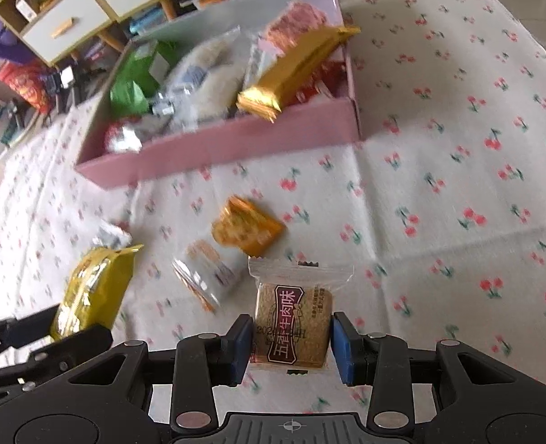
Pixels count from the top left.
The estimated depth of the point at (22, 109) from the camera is 130.7 cm.
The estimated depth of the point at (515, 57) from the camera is 20.5 cm.
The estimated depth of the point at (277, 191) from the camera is 24.0 cm.
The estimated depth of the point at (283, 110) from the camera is 20.9 cm.
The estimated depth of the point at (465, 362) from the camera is 7.3 cm.
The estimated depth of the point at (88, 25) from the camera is 91.7 cm.
